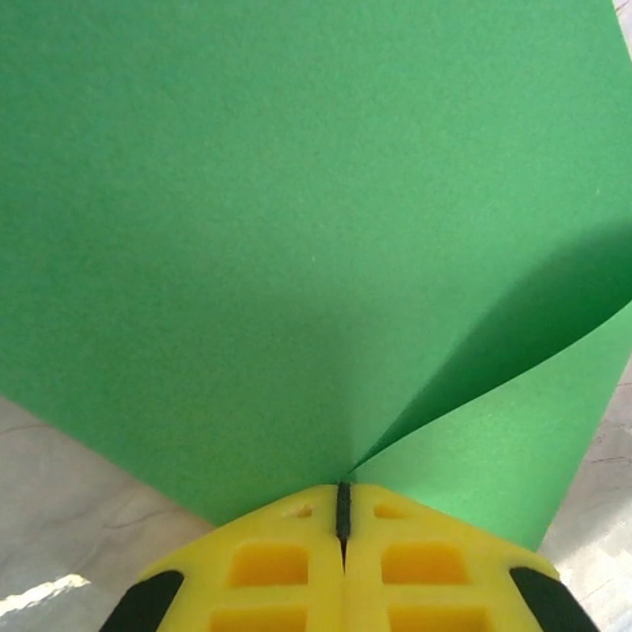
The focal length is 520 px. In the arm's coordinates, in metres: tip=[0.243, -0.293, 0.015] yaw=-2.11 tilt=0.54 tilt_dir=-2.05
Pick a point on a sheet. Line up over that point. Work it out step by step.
Sheet: pixel (269, 224)
Where the gripper would land: (337, 506)
Error right in the image: about -0.010 m
Error up in the image: about 0.054 m
Image right, in the arm's axes = (cos(yaw), sin(yaw)) = (cos(-2.11), sin(-2.11)) = (-0.513, -0.858)
Image up, in the arm's axes = (-sin(yaw), cos(yaw)) = (0.858, -0.513)
Move = error right * image right + error up * image up = -0.010 * (-0.513, -0.858) + 0.054 * (0.858, -0.513) = (0.051, -0.019) m
New position = tip + move = (0.243, -0.293) + (0.051, -0.019) = (0.294, -0.312) m
Length of the move = sqrt(0.051^2 + (-0.019)^2) = 0.054 m
Lined up before moving (within 0.02 m)? 0.054 >= 0.02, so no
